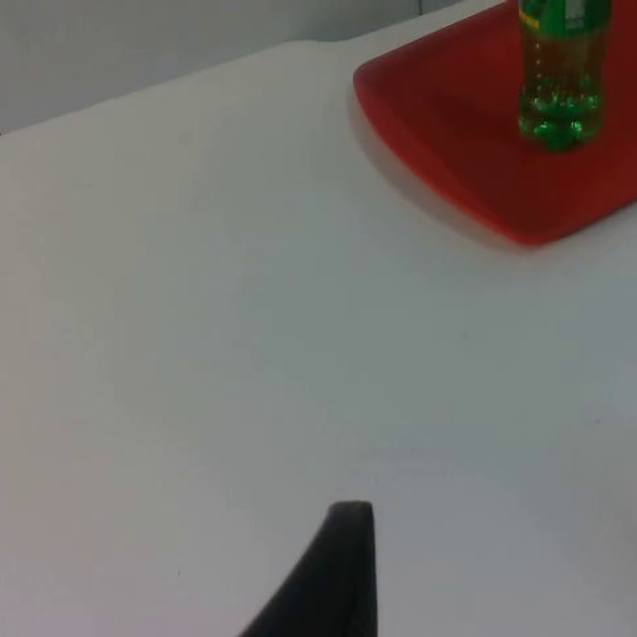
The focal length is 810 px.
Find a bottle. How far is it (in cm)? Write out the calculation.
Location: (566, 32)
Opposite edges: (524, 75), (601, 75)
Size in the image = 601 − 524 = 77 px
Real size ≈ 5.3 cm
Distance = focal length × real size ÷ size in the image = 810 × 5.3 ÷ 77 = 55.8 cm
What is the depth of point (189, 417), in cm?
49.0
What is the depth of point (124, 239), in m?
0.599
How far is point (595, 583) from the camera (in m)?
0.400
